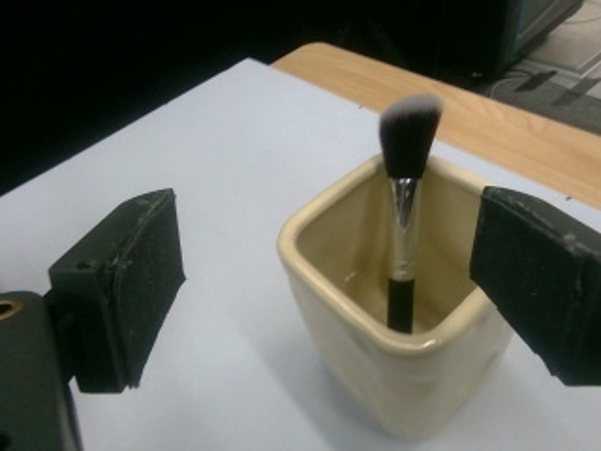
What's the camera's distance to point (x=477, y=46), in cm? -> about 142.5 cm
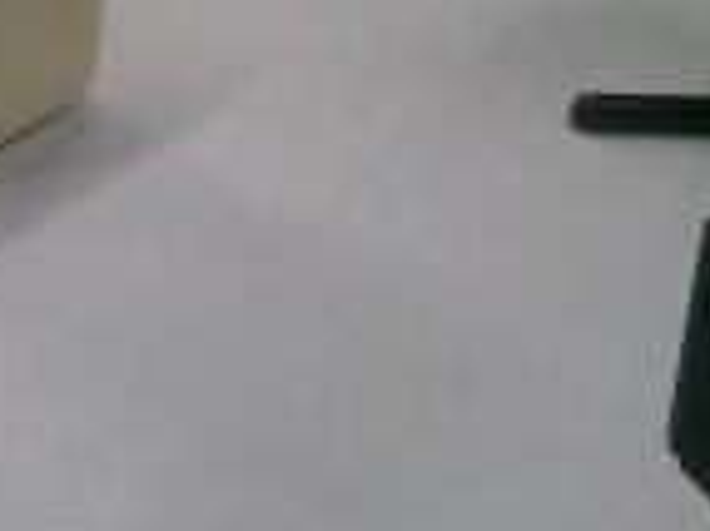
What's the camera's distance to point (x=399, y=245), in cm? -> about 30.2 cm
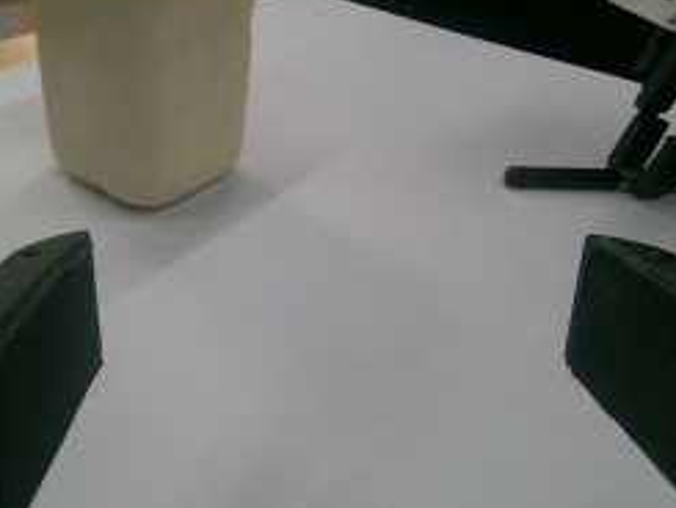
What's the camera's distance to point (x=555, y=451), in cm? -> about 21.9 cm
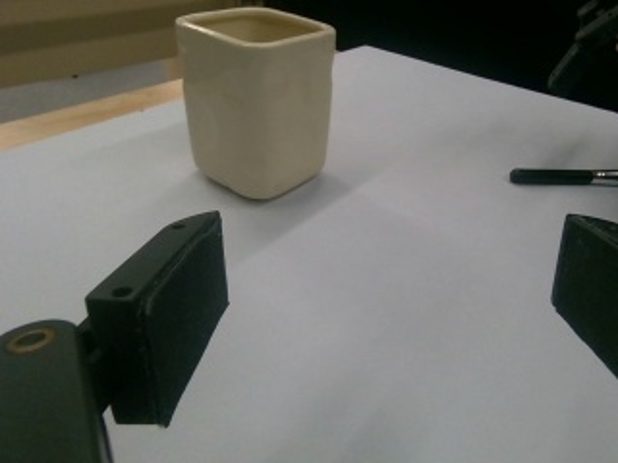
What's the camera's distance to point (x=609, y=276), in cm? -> about 8.0 cm
